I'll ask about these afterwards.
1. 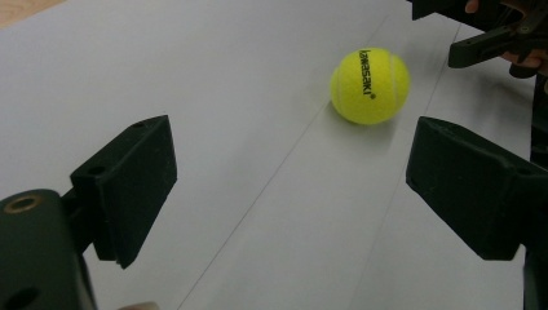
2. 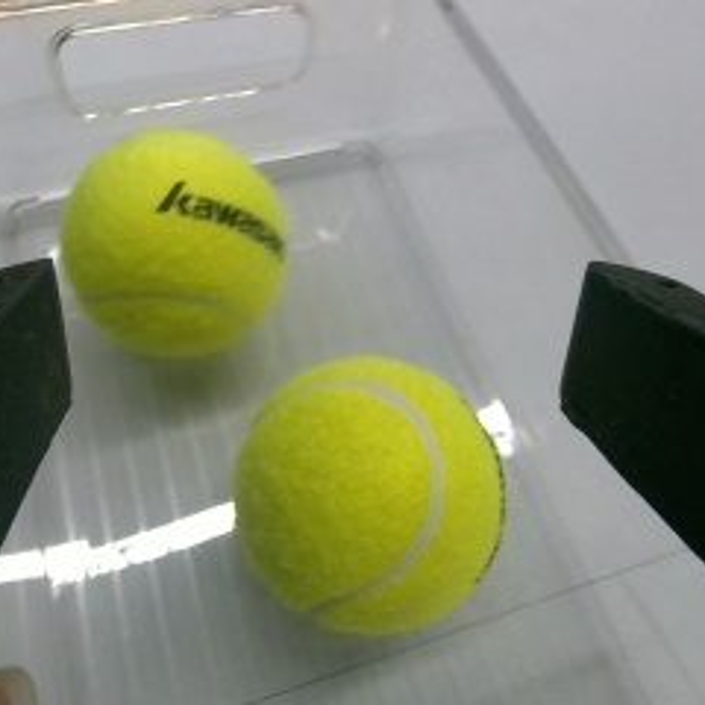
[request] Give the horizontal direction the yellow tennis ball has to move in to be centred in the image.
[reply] Right.
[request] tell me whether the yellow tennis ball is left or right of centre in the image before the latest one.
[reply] Right.
